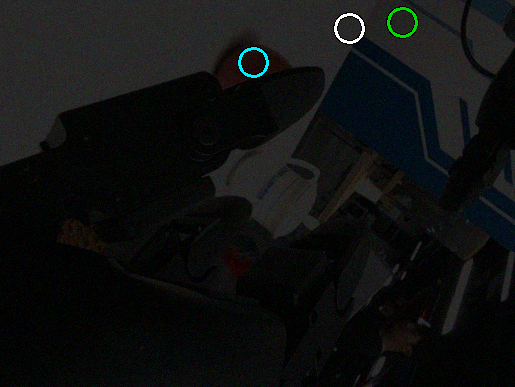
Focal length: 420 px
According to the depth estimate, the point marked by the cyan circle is 0.37 m from the camera.
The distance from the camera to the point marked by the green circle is 1.04 m.
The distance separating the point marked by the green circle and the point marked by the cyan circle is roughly 0.83 m.
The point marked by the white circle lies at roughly 0.57 m from the camera.
